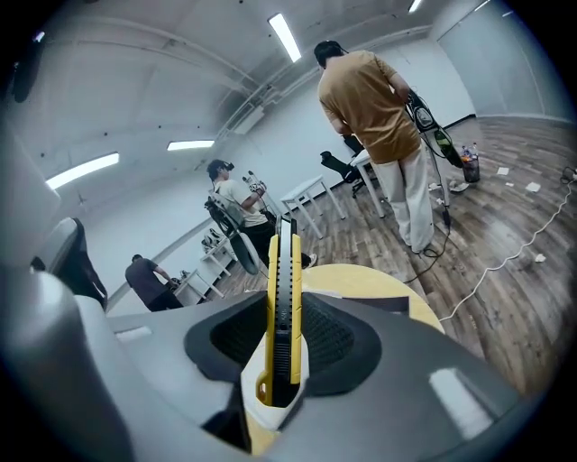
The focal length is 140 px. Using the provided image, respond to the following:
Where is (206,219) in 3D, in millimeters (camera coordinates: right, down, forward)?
(-2019, -149, 3134)

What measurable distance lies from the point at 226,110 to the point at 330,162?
102.44 inches

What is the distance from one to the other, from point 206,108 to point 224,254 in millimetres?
3292

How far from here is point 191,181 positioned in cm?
305.7

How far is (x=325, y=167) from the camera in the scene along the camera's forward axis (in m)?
3.022

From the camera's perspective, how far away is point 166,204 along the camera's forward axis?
7.852 feet

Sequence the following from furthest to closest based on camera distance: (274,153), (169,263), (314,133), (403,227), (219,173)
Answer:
(274,153) > (314,133) > (169,263) > (219,173) > (403,227)

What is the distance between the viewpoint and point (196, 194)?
3104 millimetres

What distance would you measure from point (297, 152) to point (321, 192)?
1.191m

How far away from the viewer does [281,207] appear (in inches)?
151.58

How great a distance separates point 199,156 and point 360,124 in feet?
12.426

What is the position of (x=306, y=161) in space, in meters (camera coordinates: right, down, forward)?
(0.472, -1.528, 3.076)

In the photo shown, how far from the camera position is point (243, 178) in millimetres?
3621

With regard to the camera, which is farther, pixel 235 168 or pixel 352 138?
pixel 235 168

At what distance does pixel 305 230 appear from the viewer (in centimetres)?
236.6

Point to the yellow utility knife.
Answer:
(281,270)

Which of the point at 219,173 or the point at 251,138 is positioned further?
the point at 251,138

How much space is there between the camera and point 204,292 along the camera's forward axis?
2494mm
